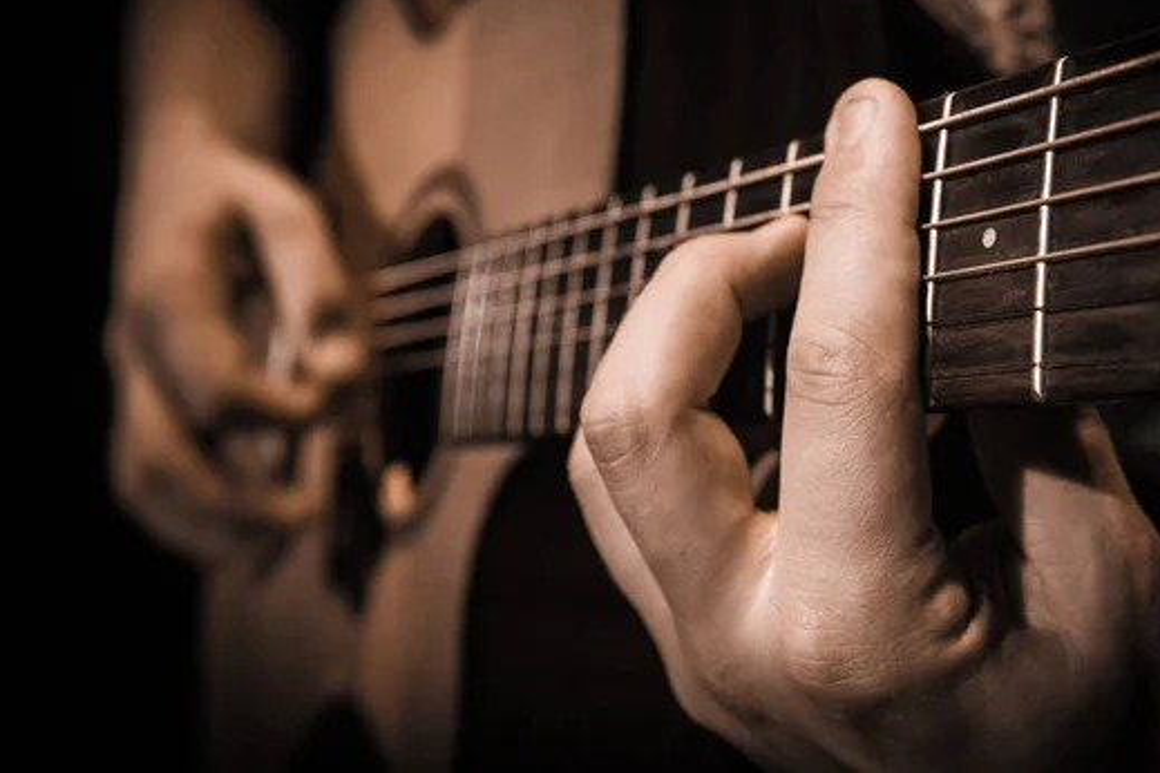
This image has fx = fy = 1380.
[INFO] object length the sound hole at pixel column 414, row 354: 100 millimetres
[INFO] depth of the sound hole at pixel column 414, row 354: 516 millimetres
